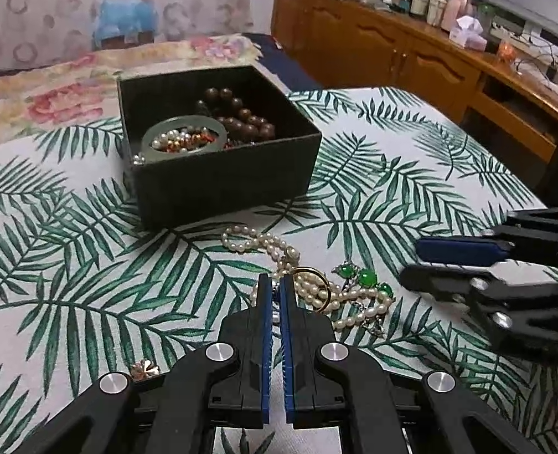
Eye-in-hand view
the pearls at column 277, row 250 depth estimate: 225 mm
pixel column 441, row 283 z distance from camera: 167 mm
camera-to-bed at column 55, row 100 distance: 859 mm
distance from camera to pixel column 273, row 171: 229 mm
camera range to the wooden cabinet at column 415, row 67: 1241 mm
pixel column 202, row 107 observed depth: 289 mm
